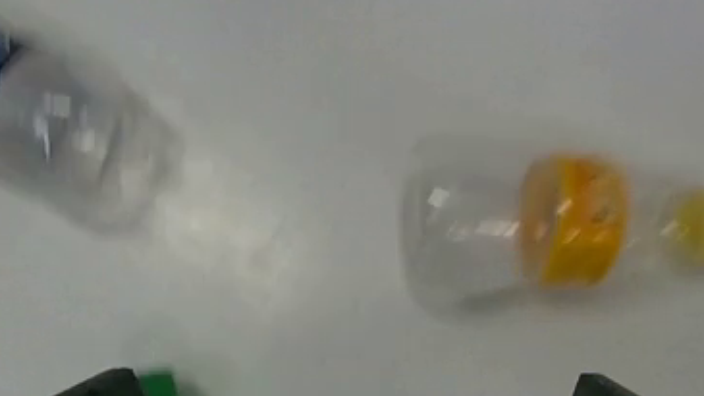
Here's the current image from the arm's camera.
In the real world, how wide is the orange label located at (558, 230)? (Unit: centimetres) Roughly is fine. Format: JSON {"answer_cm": 5}
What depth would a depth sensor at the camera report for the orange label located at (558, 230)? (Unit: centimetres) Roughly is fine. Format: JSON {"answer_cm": 31}
